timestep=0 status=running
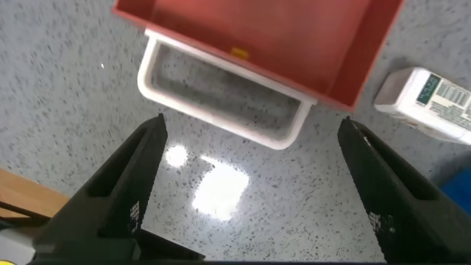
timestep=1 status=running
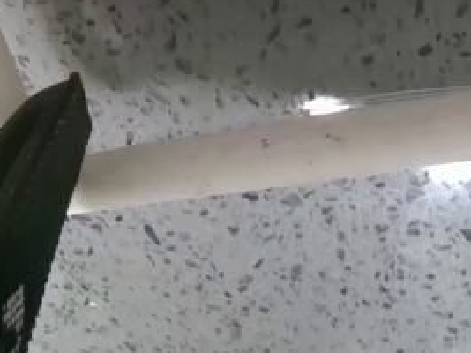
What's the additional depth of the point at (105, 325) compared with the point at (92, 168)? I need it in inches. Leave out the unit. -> 3
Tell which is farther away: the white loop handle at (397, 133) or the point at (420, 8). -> point at (420, 8)
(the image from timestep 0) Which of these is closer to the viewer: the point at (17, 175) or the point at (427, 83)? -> point at (427, 83)
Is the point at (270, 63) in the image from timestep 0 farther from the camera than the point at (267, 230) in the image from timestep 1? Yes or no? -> yes
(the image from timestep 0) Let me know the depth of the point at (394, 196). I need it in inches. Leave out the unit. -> 3
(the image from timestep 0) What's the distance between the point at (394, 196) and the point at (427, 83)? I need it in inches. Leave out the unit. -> 7
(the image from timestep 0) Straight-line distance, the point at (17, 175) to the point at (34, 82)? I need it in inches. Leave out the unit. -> 4
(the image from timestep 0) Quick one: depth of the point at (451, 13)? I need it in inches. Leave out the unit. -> 9
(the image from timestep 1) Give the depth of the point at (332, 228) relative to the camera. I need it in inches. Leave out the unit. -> 6
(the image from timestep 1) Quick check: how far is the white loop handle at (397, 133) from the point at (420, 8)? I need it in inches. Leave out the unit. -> 2
